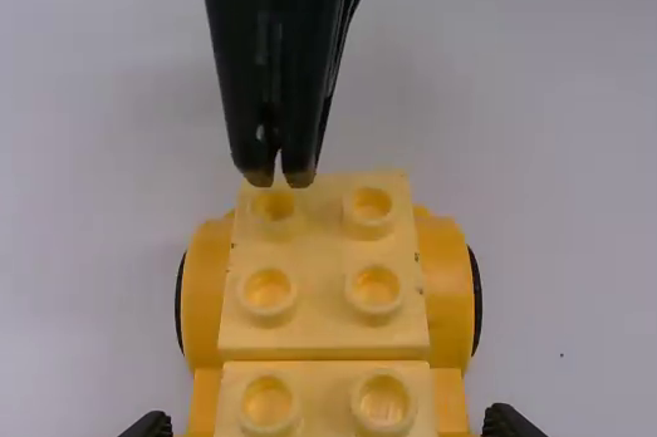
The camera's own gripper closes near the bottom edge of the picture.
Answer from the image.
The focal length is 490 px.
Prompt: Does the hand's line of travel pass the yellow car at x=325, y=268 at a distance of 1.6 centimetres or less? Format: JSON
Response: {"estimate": false}

